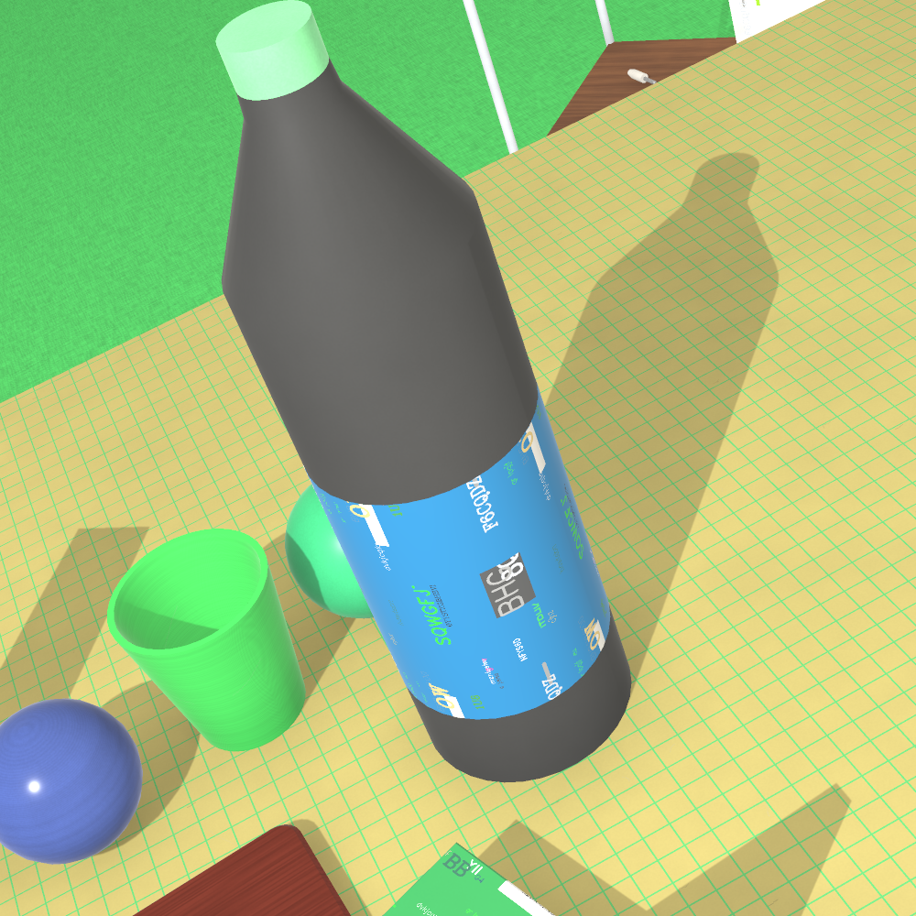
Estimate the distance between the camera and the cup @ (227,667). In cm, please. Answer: 65.7 cm
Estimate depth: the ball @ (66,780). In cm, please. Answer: 63.8 cm
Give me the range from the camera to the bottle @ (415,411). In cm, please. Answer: 52.3 cm
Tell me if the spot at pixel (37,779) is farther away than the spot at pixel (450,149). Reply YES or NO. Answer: NO
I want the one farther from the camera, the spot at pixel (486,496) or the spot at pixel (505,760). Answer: the spot at pixel (505,760)
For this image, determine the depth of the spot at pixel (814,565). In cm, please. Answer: 68.5 cm
